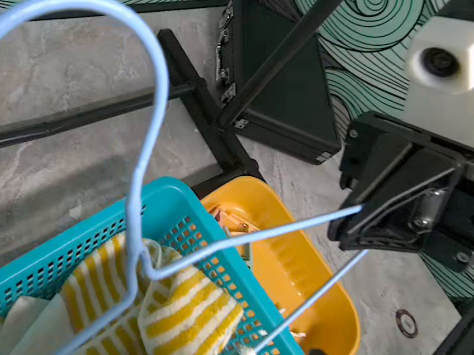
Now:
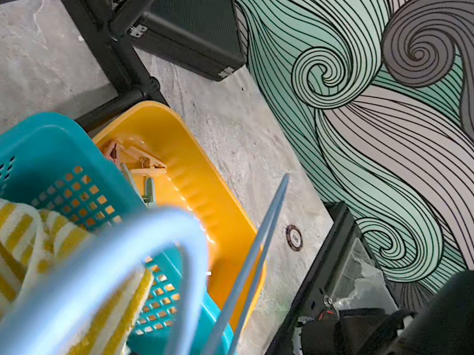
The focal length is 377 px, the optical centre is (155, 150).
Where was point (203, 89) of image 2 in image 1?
[302, 171]
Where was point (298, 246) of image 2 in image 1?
[412, 334]
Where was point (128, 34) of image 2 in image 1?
[232, 126]
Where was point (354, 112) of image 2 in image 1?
out of view
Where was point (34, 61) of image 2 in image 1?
[161, 146]
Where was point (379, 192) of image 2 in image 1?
out of view
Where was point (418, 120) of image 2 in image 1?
out of view
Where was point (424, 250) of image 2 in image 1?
out of view
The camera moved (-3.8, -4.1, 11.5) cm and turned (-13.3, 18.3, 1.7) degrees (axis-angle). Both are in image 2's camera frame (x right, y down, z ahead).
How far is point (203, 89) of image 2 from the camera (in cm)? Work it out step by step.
Same point in image 1: (302, 171)
Lens distortion: small
Without the rotation = (302, 171) rotated by (13.3, -18.3, -1.7) degrees = (175, 81)
Shift in x = 175 − 203 = -28 px
Pixels from centre = 175 − 155 = 20 px
Depth = (focal length × move right − pixels from centre × move ahead) / shift = (377 × (-3.8) − 20 × 11.5) / (-28) = (-1432.6 − 230) / (-28) = -1662.6 / (-28) = 59.4 cm
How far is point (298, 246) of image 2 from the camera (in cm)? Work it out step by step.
Same point in image 1: (412, 334)
Lens distortion: small, but non-square pixels can throw off triangulation
Depth by eye ≈ 61.5 cm
